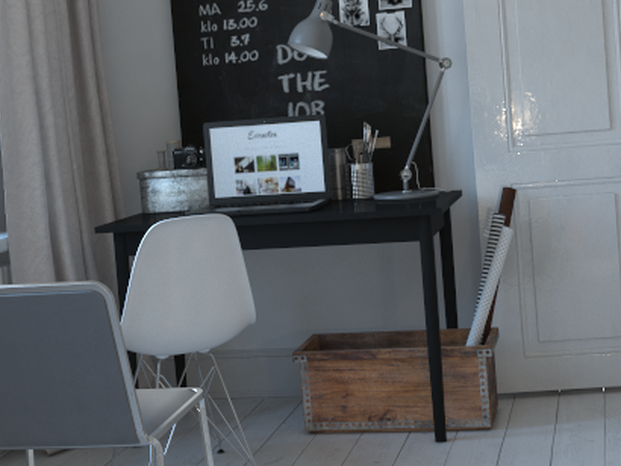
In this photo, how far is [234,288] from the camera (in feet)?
13.1

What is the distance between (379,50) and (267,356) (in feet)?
4.09

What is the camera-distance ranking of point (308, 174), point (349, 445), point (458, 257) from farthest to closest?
1. point (458, 257)
2. point (308, 174)
3. point (349, 445)

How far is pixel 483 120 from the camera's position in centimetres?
476

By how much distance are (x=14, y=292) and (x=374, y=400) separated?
196 cm

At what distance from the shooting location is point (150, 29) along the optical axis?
16.9 ft

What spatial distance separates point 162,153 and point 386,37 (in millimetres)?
931

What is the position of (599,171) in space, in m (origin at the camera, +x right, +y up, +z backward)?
(1.02, 0.22, -4.76)

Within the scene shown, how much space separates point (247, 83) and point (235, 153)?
411mm

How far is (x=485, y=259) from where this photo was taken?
4655 mm

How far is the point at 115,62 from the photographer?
5.20m

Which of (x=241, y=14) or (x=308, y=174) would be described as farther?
(x=241, y=14)

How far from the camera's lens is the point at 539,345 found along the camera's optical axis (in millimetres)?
4845

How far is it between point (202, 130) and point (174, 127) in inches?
5.5

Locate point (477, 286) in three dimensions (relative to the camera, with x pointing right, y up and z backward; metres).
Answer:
(0.62, -0.20, -5.00)

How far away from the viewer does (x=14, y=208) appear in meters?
4.42

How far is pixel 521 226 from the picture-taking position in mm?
4800

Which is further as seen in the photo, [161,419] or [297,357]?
[297,357]

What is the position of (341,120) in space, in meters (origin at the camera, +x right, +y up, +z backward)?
(0.12, 0.42, -4.98)

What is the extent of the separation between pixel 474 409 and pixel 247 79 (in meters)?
1.51

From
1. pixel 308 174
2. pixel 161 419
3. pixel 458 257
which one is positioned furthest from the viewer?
pixel 458 257

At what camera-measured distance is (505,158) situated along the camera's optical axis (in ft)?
15.7

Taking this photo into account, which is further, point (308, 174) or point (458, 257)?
point (458, 257)
